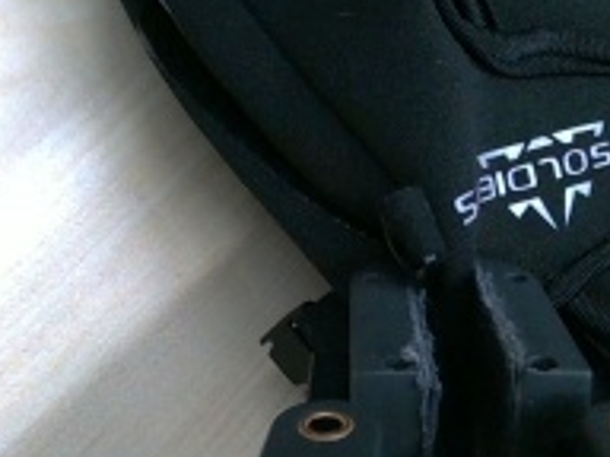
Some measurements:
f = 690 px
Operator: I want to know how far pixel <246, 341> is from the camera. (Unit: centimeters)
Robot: From the lens, pixel <246, 341> is about 14.1 centimetres away.
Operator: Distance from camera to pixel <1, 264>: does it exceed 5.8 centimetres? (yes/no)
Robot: yes
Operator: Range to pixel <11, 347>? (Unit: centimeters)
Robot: Pixel <11, 347> has a depth from the camera of 12.8 centimetres.
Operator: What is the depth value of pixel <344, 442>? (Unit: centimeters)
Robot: Relative to the camera, pixel <344, 442> sits at a depth of 6.5 centimetres.
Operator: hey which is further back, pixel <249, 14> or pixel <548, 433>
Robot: In this photo, of pixel <249, 14> and pixel <548, 433>, the more distant one is pixel <249, 14>.
